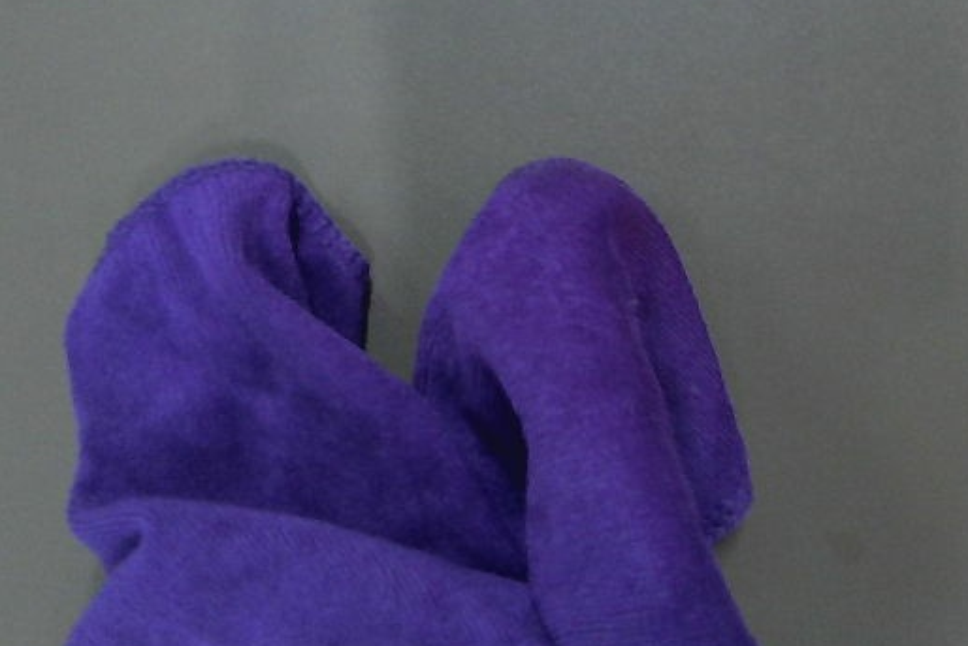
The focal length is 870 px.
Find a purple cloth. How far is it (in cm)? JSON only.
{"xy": [345, 547], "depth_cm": 16.4}
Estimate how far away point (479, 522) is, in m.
0.172
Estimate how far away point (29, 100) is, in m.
0.206
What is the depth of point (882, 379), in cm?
19.2
